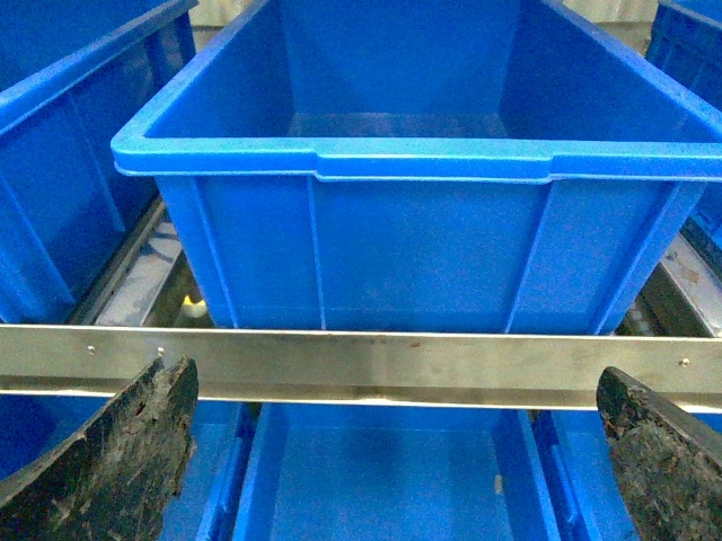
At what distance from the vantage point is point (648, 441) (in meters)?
0.082

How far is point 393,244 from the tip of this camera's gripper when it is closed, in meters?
0.183

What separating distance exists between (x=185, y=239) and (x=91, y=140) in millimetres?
192

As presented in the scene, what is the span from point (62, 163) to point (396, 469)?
27.79 inches

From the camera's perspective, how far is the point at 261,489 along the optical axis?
0.681 metres

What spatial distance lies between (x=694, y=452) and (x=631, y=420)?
0.014 metres

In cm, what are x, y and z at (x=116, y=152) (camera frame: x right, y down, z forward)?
(-12.8, -6.4, 23.3)

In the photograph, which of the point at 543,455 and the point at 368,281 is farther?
the point at 543,455

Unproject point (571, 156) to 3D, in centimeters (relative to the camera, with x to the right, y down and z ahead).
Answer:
(10.5, -6.0, 22.4)

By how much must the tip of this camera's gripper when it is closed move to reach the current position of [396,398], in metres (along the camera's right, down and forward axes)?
(0.019, 0.072, 0.243)

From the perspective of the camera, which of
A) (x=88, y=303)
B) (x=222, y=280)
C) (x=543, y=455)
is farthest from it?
(x=543, y=455)

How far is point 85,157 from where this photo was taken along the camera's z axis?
1.258ft

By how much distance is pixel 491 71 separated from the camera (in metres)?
0.630

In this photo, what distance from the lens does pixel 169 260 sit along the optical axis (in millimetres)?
390

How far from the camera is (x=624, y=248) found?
0.917ft

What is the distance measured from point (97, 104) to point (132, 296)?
180mm

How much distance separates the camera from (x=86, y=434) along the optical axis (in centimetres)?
7.3

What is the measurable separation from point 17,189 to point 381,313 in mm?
273

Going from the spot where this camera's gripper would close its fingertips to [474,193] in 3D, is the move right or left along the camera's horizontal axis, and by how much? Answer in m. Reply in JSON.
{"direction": "right", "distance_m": 0.055}

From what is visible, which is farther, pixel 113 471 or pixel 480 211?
pixel 480 211

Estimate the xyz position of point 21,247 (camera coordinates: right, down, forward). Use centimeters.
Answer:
(-24.8, -2.0, 32.4)

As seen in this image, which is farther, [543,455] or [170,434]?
[543,455]

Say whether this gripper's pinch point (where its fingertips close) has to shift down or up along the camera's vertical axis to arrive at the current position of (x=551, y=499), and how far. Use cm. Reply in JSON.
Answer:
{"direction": "down", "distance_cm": 31.2}

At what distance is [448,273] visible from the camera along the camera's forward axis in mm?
296

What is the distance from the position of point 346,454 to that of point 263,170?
709mm

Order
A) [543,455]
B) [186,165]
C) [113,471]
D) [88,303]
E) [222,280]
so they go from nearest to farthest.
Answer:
[113,471] < [186,165] < [222,280] < [88,303] < [543,455]

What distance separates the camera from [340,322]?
1.105ft
